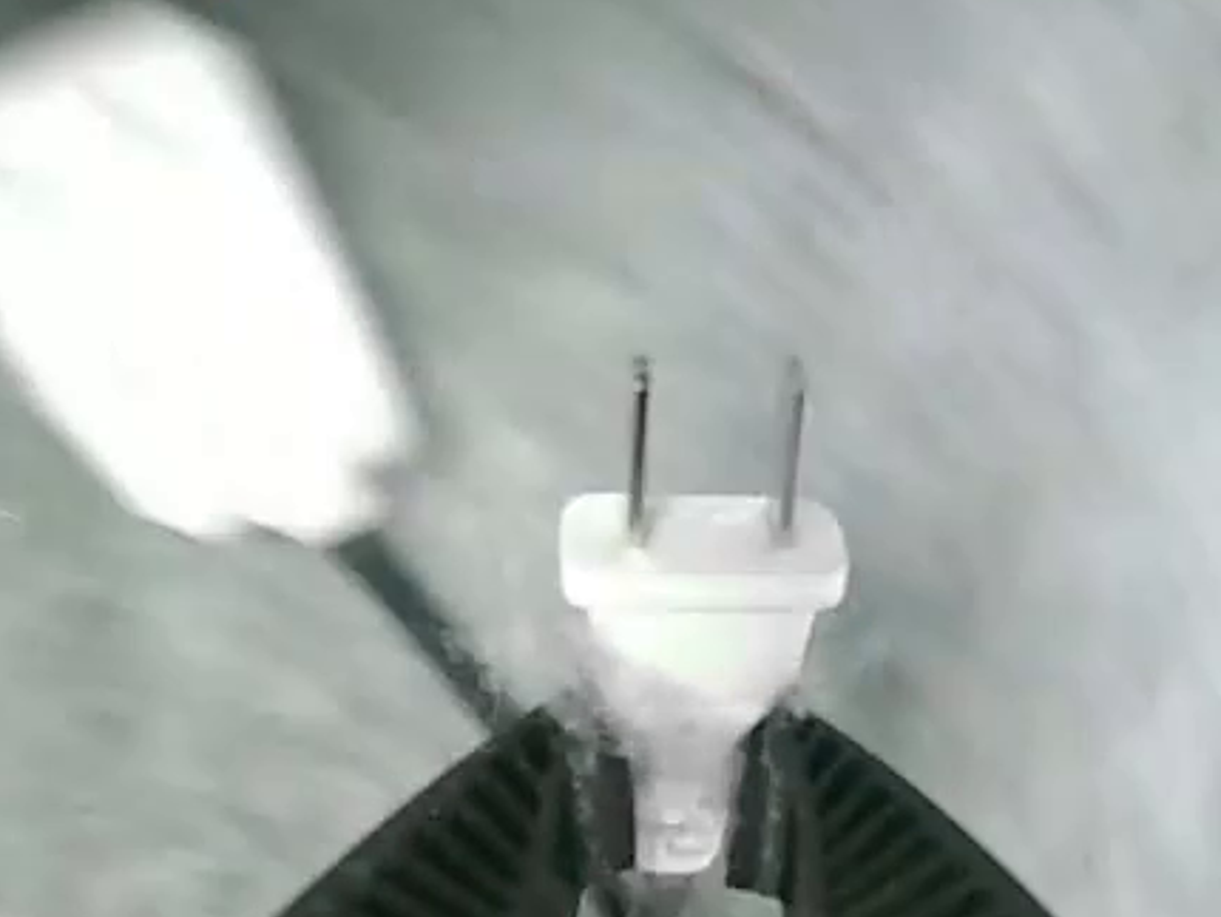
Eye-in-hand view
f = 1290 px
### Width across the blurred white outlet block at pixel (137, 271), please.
It's about 4.0cm across.

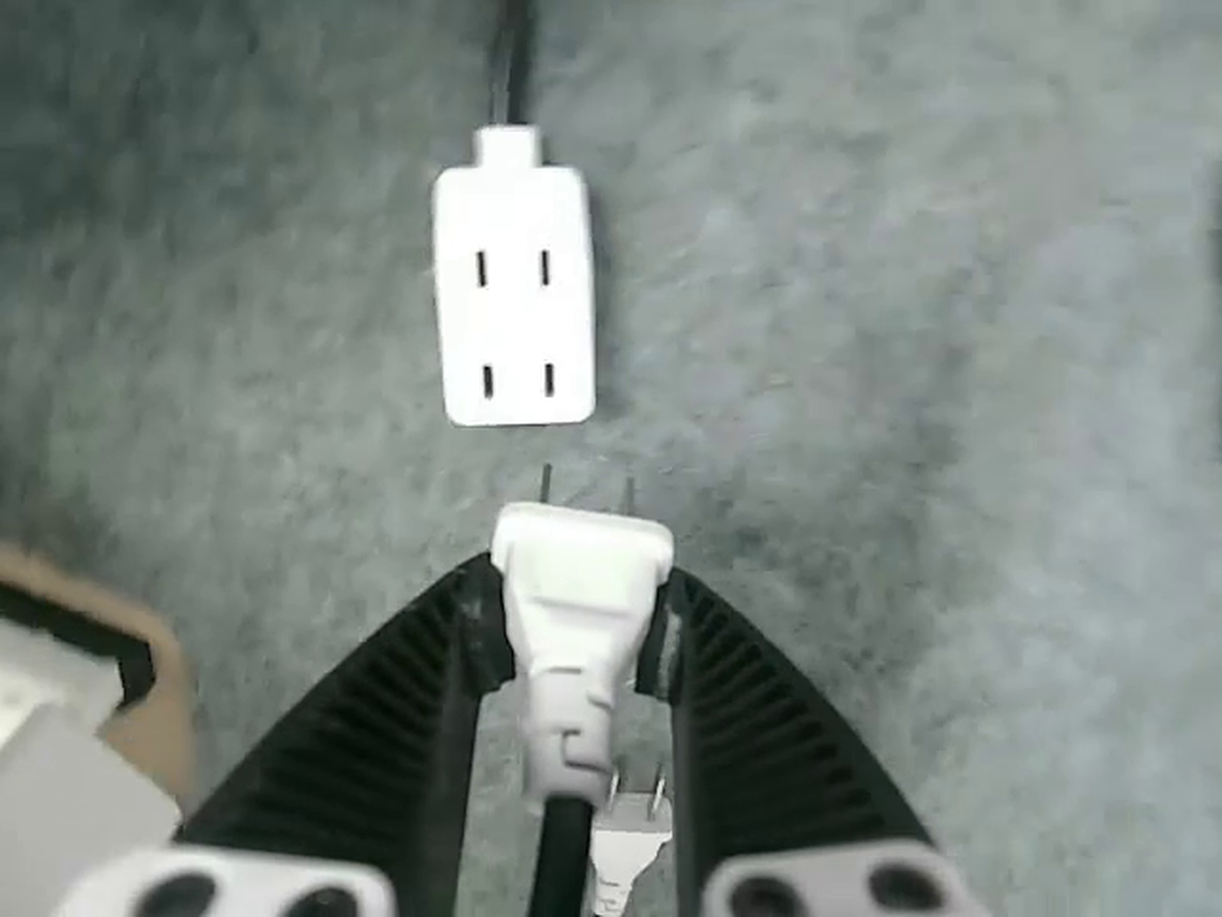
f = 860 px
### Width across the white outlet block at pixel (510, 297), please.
It's about 3.1cm across.

